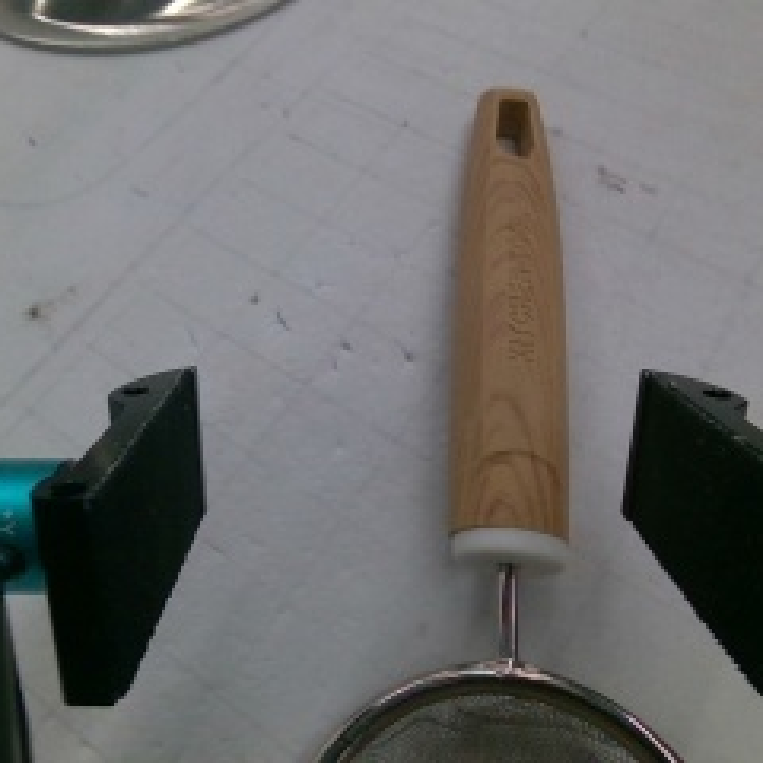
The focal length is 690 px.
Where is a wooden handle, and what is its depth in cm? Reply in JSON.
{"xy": [507, 319], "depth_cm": 13.8}
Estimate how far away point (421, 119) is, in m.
0.189
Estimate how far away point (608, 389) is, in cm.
14.9
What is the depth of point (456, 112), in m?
0.190
